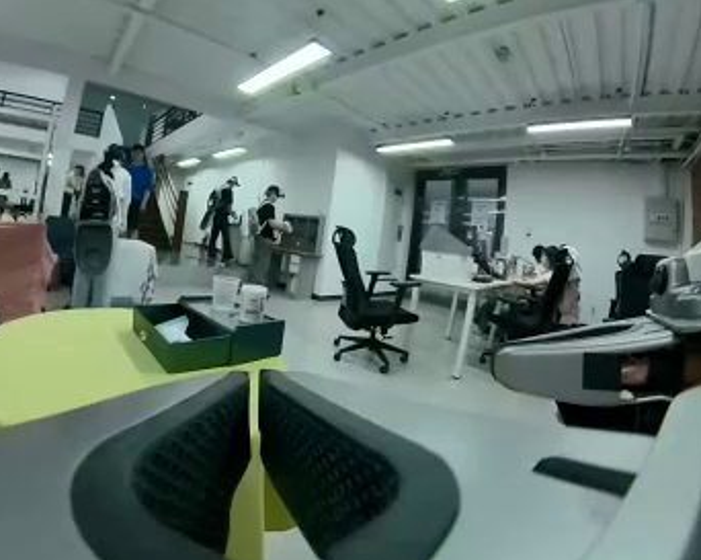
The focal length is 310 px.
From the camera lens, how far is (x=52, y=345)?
413 mm

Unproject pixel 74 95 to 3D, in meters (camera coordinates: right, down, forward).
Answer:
(-3.314, -2.259, 2.391)

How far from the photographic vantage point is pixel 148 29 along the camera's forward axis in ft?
6.885

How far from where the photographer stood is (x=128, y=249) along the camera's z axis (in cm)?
252.0

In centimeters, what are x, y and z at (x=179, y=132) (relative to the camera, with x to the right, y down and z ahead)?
(-308.1, -273.6, 470.9)

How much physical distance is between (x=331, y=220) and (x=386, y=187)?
153.7 cm

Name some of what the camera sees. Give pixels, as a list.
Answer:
- box (205, 335)

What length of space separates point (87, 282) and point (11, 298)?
3.473 feet

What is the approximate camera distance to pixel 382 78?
3.436m

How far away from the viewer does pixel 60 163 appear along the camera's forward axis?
2.469 metres

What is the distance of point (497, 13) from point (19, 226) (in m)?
3.730

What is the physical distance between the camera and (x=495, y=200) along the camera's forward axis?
5696 millimetres

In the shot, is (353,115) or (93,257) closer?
(93,257)

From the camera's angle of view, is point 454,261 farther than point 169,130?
No

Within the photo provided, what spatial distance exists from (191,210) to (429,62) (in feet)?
15.801

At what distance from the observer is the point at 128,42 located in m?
2.060

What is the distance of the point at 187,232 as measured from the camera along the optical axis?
17.312 feet

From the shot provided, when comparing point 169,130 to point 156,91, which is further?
point 169,130
